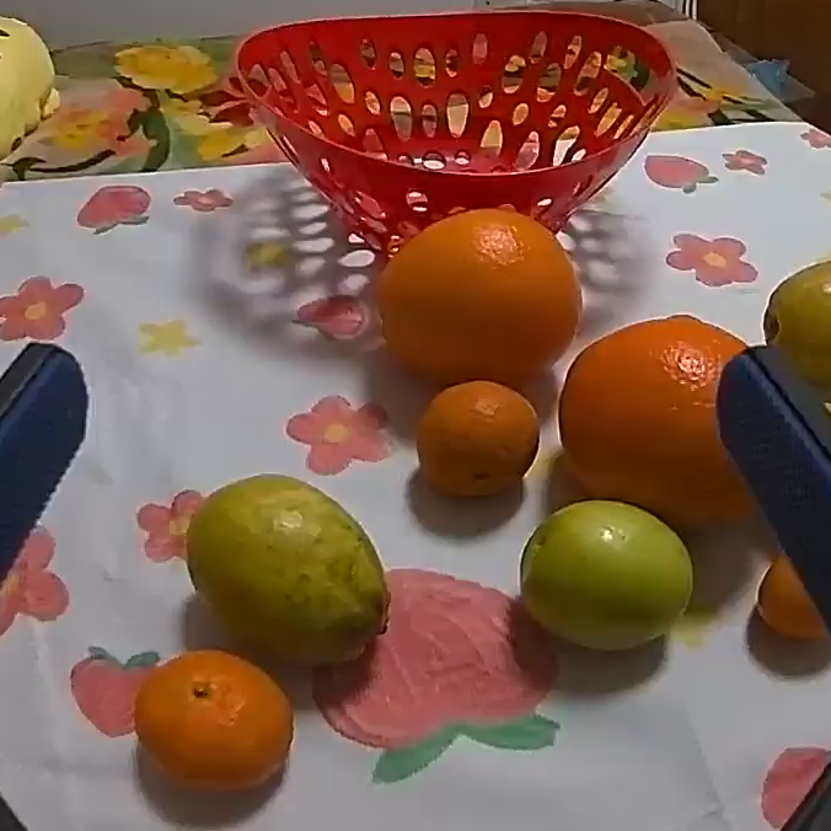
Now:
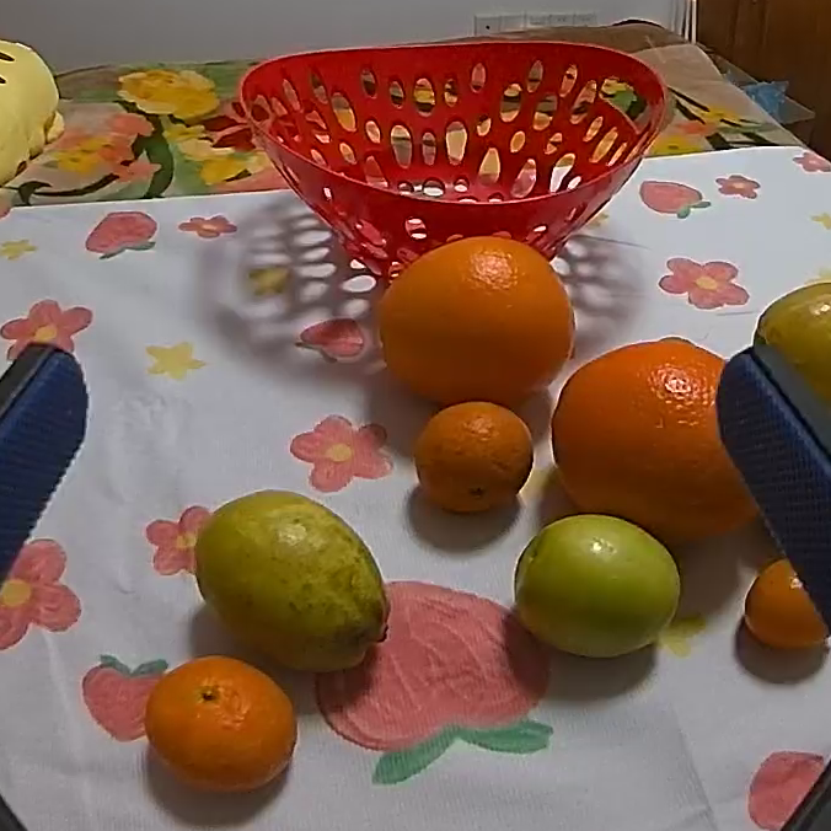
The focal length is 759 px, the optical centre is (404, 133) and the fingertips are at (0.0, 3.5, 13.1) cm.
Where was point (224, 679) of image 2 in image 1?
[217, 675]
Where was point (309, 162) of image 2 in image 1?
[308, 134]
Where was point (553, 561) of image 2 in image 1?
[561, 549]
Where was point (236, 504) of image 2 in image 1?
[230, 489]
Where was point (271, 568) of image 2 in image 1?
[266, 558]
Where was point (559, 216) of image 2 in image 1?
[564, 190]
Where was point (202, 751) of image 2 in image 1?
[195, 750]
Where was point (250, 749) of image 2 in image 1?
[244, 747]
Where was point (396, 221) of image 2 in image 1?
[397, 194]
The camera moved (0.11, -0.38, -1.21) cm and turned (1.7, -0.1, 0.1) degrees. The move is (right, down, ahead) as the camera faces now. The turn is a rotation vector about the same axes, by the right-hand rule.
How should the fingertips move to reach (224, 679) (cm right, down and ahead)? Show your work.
Same point in image 1: (217, 675)
Lens distortion: too large to triangulate
Estimated depth ~ 17.3 cm
Right of the camera ~ -5.2 cm
Down from the camera ~ 15.8 cm
Offset = (right, down, depth) - fingertips = (-5.2, 15.8, 17.3) - (0.0, 3.5, 13.1) = (-5.2, 12.3, 4.2) cm
Between the fingers? no
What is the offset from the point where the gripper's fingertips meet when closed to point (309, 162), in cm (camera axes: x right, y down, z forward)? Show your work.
Same point in image 1: (308, 134)
Lens distortion: small
Corrected for the turn = (308, 134) rotated by (-1.7, 0.1, -0.1) degrees = (309, 157)
Parallax in y = 157 - 162 = -5 px, too small to triangulate
Estimated depth ~ 34.8 cm
Right of the camera = (x - centre x) * depth / focal length = (309 - 404) * 34.8 / 759 = -4.4 cm
Down from the camera = (y - centre y) * depth / focal length = (162 - 133) * 34.8 / 759 = 1.3 cm
Offset = (right, down, depth) - fingertips = (-4.4, 1.3, 34.8) - (0.0, 3.5, 13.1) = (-4.4, -2.2, 21.7) cm
Between the fingers? no
